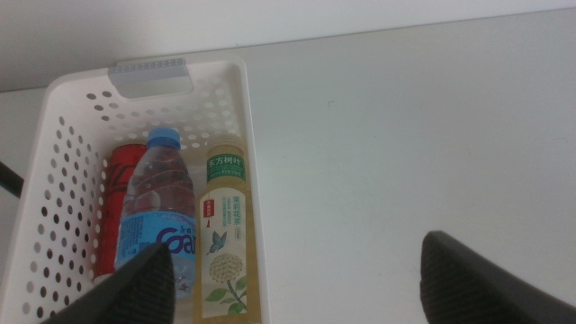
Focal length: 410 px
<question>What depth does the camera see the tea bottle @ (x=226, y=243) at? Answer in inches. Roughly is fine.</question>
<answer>It's roughly 14 in from the lens.</answer>
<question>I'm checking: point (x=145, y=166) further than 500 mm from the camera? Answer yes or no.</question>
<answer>no</answer>
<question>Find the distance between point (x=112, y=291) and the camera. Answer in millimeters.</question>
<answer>88 mm.</answer>
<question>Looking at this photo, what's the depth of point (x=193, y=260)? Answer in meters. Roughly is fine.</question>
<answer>The depth is 0.33 m.</answer>
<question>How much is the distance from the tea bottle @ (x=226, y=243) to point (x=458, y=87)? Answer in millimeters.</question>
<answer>That's roughly 357 mm.</answer>
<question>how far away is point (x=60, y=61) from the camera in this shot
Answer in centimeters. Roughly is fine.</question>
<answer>Point (x=60, y=61) sits about 55 cm away.</answer>
